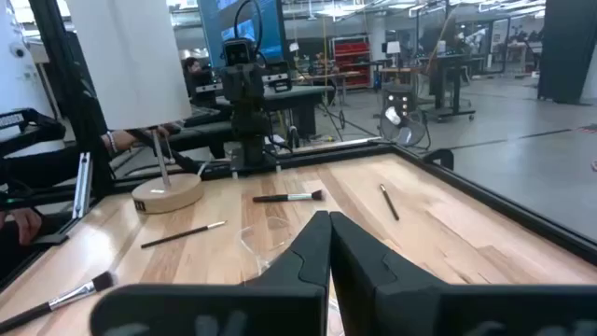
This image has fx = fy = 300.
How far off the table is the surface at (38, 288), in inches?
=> 0.0 inches
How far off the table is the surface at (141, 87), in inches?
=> 9.2 inches
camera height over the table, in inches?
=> 10.1 inches
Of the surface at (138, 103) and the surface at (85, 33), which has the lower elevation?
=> The surface at (138, 103)
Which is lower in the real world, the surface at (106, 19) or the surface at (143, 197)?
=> The surface at (143, 197)
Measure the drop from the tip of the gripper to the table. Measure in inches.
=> 7.9 inches
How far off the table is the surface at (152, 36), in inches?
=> 12.3 inches
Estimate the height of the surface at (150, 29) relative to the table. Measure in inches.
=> 12.7 inches
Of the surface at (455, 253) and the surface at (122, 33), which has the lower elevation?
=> The surface at (455, 253)
